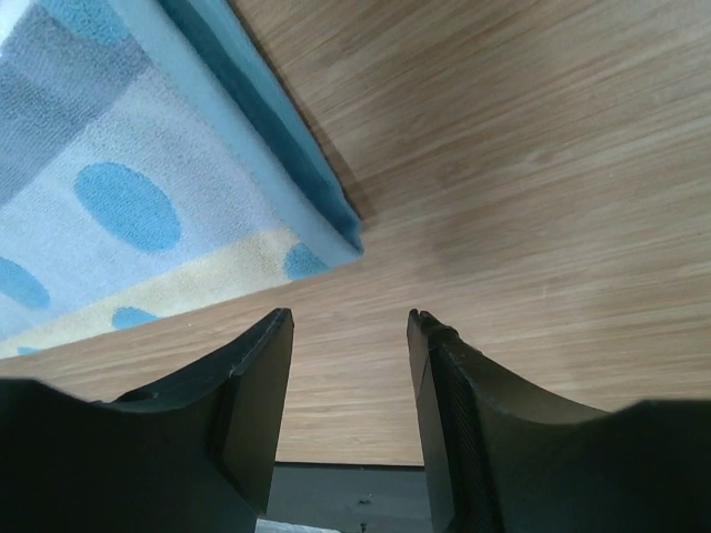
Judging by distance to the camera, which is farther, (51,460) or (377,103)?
(377,103)

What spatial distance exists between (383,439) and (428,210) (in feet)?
0.545

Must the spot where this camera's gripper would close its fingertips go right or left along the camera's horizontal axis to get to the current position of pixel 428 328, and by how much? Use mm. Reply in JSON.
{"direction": "right", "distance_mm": 23}

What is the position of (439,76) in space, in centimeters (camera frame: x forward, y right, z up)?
(11.2, 2.1, 4.9)

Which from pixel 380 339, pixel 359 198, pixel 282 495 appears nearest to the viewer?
pixel 359 198

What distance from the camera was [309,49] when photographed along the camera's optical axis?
0.387 ft

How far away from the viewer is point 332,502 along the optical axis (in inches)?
13.76

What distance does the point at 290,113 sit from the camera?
0.426 feet

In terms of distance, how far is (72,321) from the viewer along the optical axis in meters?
0.271

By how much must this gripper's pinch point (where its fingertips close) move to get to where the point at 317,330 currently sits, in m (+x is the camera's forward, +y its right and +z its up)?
(0.054, -0.016, -0.012)

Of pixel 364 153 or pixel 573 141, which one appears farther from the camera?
pixel 364 153

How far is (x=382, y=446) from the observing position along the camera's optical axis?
263 millimetres

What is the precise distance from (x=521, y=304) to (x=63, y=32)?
6.79 inches

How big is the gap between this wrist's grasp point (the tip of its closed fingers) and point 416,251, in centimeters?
3.3

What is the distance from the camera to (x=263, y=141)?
0.138m

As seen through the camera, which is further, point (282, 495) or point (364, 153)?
point (282, 495)

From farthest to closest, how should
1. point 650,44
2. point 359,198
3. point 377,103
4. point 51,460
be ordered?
point 359,198
point 377,103
point 650,44
point 51,460

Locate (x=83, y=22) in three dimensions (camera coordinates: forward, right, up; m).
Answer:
(0.126, -0.080, 0.071)

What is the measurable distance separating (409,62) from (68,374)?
0.371 m

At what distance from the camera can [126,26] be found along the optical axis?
4.88 inches

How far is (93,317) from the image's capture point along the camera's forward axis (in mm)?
260

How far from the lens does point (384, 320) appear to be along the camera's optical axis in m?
0.184

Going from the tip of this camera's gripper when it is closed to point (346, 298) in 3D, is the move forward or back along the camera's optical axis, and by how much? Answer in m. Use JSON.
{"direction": "forward", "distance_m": 0.033}

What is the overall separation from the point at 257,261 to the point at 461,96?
107 millimetres

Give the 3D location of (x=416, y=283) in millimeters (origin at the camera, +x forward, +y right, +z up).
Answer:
(164, 22, -7)

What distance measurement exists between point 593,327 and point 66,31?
196 mm
